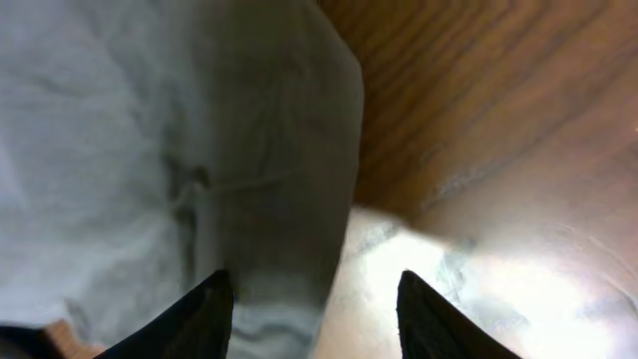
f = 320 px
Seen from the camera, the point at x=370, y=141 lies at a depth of 0.111 m.
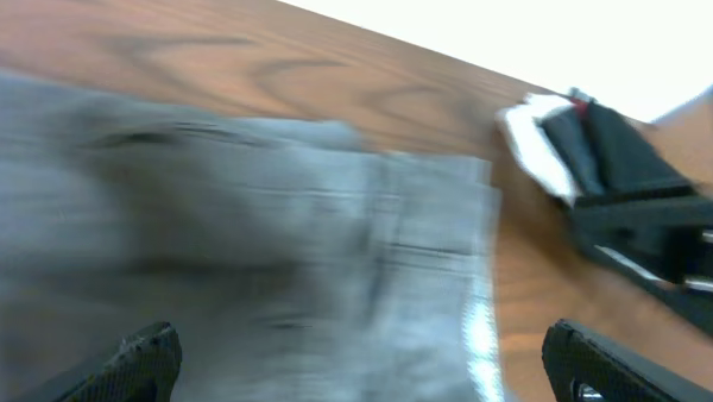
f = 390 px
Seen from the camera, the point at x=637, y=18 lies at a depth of 0.484 m.
